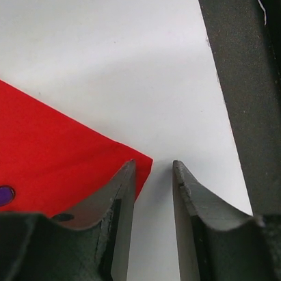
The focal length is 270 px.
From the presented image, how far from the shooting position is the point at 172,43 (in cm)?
14.8

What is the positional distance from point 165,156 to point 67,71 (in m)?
0.07

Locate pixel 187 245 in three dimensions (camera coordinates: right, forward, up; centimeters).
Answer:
(1.5, 8.5, -3.4)

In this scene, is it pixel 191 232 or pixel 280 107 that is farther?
pixel 280 107

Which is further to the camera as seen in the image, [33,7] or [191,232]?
[33,7]

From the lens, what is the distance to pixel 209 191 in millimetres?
99

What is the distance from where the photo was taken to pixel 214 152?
0.494 feet

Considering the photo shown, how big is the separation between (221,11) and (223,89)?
0.142 feet

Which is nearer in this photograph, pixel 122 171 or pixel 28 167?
pixel 122 171

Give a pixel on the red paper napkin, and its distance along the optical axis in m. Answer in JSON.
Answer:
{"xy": [4, 134], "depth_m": 0.162}

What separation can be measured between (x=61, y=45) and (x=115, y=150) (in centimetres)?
6.8

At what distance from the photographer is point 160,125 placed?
0.500 feet

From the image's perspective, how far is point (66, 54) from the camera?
155 millimetres

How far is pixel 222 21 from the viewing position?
0.14 metres

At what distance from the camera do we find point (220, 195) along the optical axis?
0.15 meters

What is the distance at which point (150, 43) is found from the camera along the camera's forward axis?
14.9 cm

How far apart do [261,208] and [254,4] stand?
11.6cm

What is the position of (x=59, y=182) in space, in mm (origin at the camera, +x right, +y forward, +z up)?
(-47, 160, -25)
